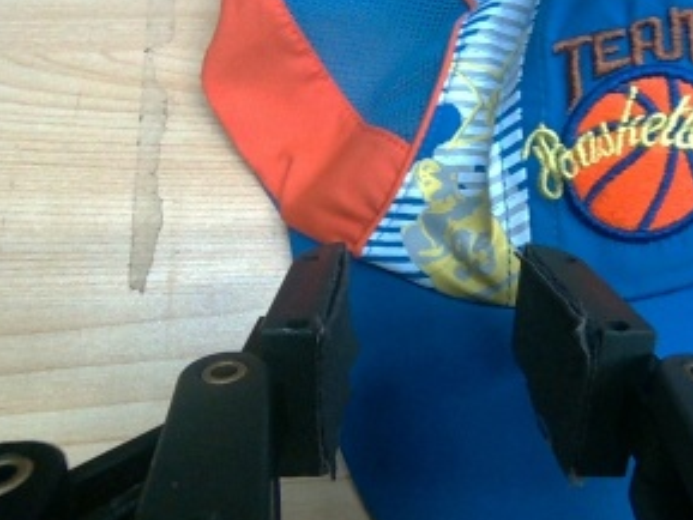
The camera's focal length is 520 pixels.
Tell me how far it is between the basketball cap at pixel (610, 188) and the spot at pixel (586, 271). Answer in a sentence.
Answer:
I get 2.9 cm.
How much greater is the camera distance to the spot at pixel (135, 99) than to the spot at pixel (586, 271)? Tell me briefly.
Answer:
Around 9.6 cm, I think.
So how far away from us is the basketball cap at pixel (610, 188) in this picture? Answer in a sentence.
Answer:
That's 10.4 cm.
What distance is the spot at pixel (463, 180) from the camera at? Answer in a sentence.
Answer:
The camera is 12.6 cm from the spot at pixel (463, 180).
Can you measure the spot at pixel (463, 180) to the spot at pixel (404, 75)? Answer in a sentence.
Answer:
I get 4.2 cm.
Find the distance between the spot at pixel (454, 514) and the camera. Answer in a sentence.
Answer:
It's 12.1 cm away.
What distance is the spot at pixel (622, 255) from the camera at? Tell me briefly.
Answer:
About 10.7 cm.
Find the depth of the spot at pixel (404, 75). Tell me briefly.
Answer:
About 14.9 cm.
